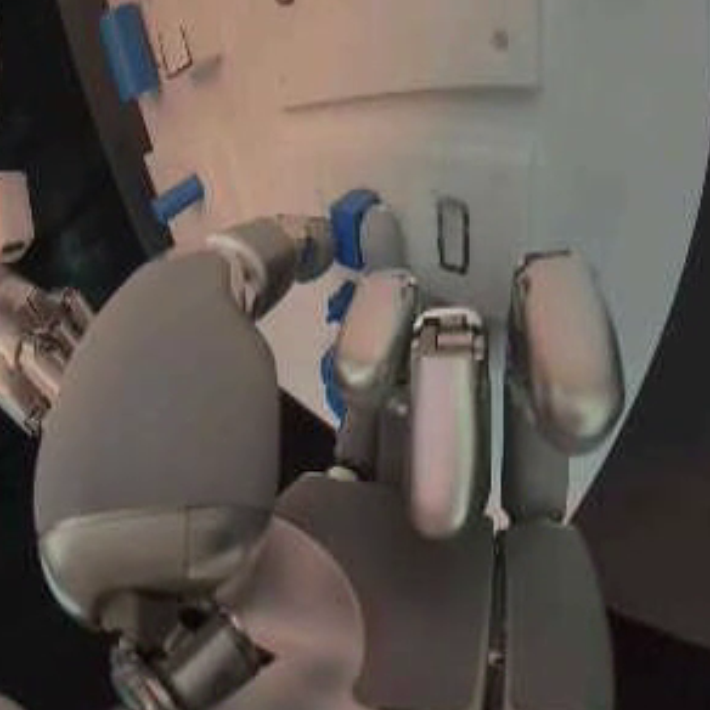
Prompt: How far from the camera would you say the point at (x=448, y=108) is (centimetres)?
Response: About 9.0cm.

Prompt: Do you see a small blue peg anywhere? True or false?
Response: True.

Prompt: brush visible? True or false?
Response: False.

